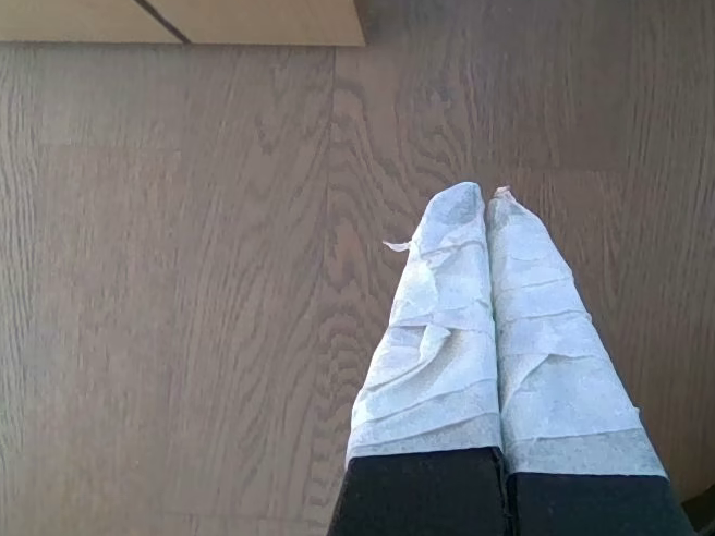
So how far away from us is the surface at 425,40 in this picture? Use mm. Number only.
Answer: 638
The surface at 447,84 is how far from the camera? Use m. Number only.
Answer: 0.638
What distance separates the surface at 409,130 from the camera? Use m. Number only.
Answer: 0.642
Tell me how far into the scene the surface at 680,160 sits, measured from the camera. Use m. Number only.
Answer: 0.620
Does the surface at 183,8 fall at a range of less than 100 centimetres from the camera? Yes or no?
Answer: yes
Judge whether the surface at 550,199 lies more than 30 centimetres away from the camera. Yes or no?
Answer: yes
